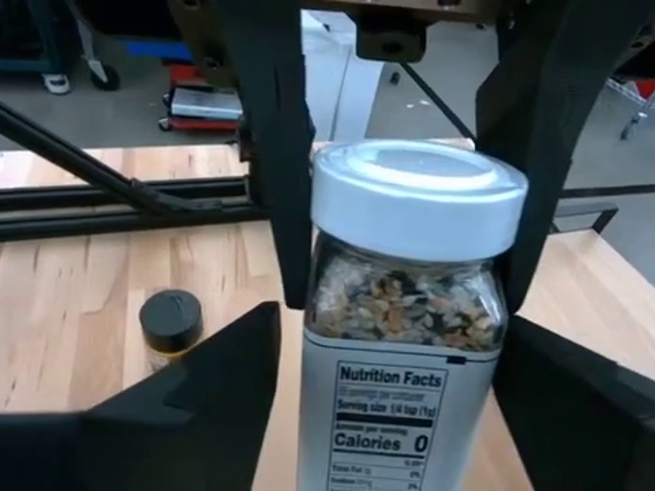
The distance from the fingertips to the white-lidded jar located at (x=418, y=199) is 0.042 metres.
